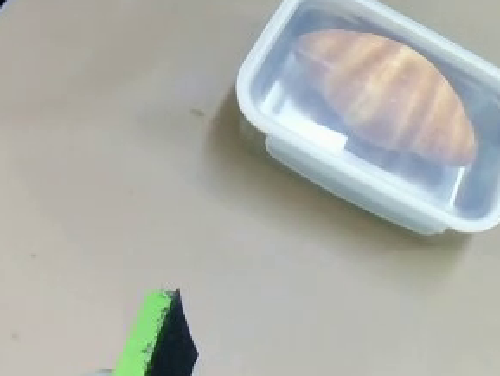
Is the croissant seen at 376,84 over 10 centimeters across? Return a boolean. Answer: False
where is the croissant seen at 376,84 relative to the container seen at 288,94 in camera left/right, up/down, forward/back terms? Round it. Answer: Right: 6 centimeters; up: 1 centimeter; back: 0 centimeters
